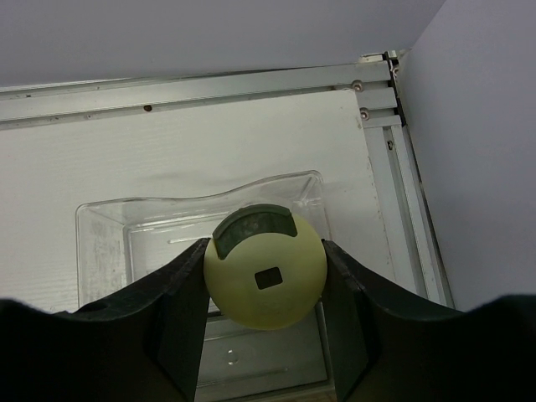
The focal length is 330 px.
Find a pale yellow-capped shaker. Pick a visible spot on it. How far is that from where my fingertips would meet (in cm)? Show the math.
Where the fingertips would meet: pixel (265, 246), depth ≈ 14.9 cm
Pale yellow-capped shaker: pixel (265, 266), depth ≈ 12.0 cm
Forward = object depth − fingertip depth = 12.0 − 14.9 = -2.9 cm
Right of the fingertips ≈ 0.0 cm
Down from the fingertips ≈ 0.4 cm
Straight-line distance = √(forward² + right² + down²) = √((-2.9)² + 0.0² + 0.4²) = 2.9 cm
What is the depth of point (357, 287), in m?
0.087
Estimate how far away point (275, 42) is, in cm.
29.9
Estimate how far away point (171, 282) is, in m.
0.093
